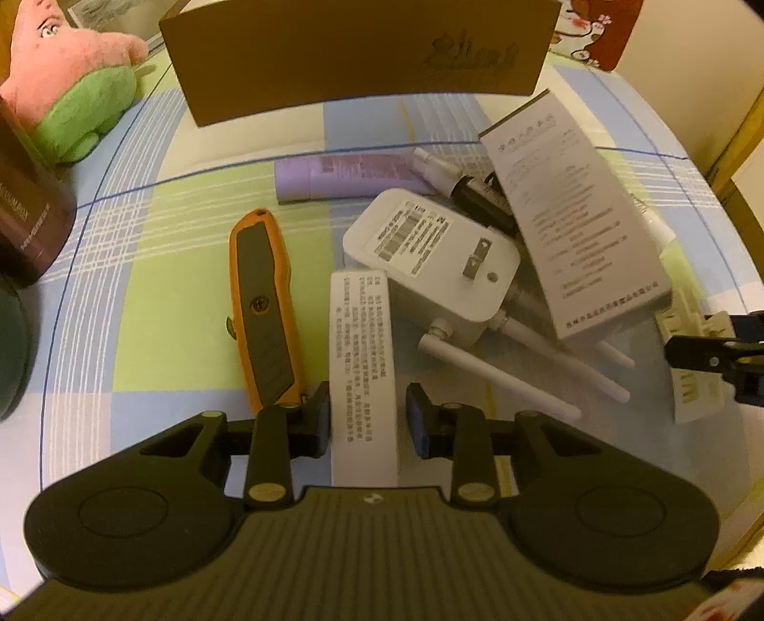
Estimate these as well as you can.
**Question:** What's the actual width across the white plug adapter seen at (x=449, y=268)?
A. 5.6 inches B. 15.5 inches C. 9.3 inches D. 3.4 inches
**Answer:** D.

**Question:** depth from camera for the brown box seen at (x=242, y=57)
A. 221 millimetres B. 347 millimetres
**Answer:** A.

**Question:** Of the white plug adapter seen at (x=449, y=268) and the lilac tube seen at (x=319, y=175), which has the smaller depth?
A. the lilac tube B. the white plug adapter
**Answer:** B.

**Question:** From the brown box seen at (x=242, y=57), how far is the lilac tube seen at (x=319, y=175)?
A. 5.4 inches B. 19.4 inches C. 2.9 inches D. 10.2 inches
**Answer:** A.

